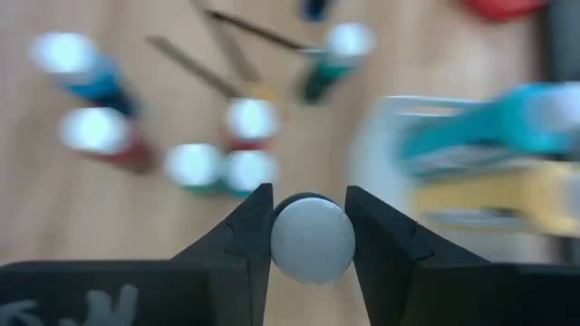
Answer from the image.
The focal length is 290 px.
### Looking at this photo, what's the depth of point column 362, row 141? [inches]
12.4 in.

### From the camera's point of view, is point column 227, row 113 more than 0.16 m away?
Yes.

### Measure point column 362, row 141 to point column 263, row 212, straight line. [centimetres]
25.1 cm.

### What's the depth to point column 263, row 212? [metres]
0.081 m.

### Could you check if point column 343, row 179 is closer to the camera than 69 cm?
Yes.

